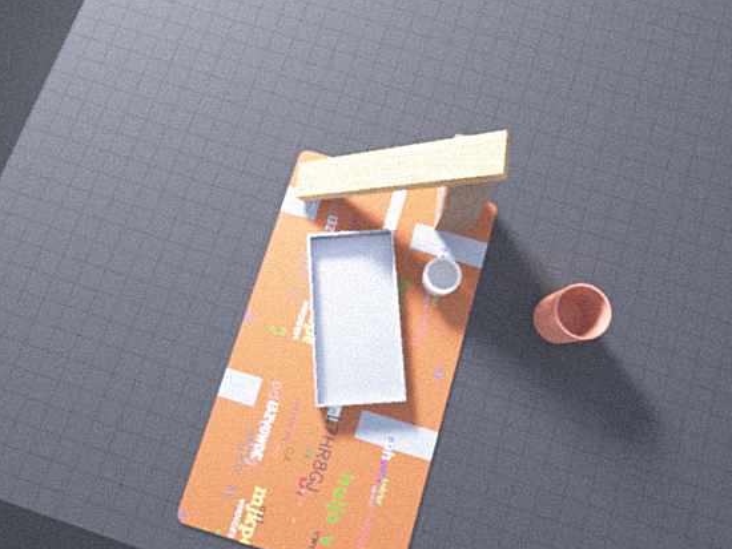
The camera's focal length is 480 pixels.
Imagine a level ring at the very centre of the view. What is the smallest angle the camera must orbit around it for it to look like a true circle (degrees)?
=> 13
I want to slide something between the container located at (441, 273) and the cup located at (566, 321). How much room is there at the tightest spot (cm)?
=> 10
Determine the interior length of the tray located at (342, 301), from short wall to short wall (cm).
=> 19
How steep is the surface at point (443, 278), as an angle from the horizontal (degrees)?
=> 1
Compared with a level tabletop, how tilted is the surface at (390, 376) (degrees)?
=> 0
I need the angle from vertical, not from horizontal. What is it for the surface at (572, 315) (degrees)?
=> 89
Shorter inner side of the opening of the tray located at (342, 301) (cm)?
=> 9
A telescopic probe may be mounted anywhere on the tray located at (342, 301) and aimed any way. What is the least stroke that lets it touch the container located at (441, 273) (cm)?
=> 3
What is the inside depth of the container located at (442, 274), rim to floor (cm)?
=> 2
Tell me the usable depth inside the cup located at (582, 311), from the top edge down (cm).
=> 6
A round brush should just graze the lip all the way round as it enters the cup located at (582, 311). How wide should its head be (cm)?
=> 5
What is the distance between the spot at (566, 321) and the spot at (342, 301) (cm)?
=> 26
